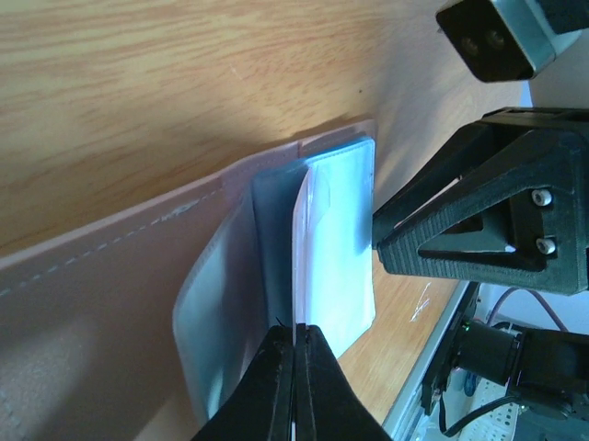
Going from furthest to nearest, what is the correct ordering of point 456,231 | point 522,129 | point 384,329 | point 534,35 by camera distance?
point 384,329 → point 456,231 → point 522,129 → point 534,35

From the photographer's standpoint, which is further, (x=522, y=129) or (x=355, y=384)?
(x=355, y=384)

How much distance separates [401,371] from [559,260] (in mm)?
217

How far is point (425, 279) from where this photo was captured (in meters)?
0.31

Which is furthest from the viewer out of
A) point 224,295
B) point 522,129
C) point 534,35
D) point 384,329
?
point 384,329

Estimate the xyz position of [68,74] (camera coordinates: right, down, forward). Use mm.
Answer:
(-42, -27, 68)

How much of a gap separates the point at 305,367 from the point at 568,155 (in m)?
0.12

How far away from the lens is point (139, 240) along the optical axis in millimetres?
87

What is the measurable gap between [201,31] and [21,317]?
0.244ft

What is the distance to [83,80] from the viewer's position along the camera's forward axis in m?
0.07

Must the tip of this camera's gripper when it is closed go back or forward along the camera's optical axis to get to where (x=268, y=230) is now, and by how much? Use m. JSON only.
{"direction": "forward", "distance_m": 0.018}

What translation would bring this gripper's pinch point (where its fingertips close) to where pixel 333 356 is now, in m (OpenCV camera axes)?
(0.008, -0.005, -0.022)

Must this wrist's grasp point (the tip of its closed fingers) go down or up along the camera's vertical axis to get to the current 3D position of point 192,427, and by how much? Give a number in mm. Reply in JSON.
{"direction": "down", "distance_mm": 35}

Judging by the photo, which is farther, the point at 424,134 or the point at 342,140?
the point at 424,134

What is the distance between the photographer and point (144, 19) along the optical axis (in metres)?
0.08

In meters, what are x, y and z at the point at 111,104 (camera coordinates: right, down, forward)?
(-0.038, -0.024, 0.075)

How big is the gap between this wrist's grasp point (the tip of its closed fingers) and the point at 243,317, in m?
0.02

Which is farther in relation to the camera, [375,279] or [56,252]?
[375,279]

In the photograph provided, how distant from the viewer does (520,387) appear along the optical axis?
0.39m

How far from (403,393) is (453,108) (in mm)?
261

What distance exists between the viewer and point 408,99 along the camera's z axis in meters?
0.20

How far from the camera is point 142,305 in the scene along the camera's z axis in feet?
0.30

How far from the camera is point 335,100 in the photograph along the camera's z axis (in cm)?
14.0

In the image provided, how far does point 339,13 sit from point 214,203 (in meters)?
0.08

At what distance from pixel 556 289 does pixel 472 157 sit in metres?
0.07

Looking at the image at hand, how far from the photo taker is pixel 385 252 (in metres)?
0.15

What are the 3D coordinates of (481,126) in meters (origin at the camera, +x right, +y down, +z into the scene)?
(0.090, -0.044, 0.170)
